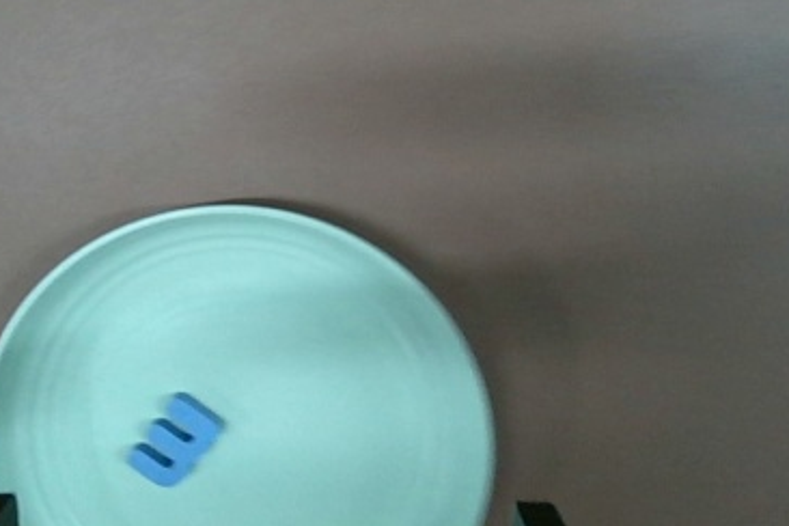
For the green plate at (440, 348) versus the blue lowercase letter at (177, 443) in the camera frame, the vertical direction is up.
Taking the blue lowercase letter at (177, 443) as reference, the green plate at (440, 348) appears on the right side in the photo.
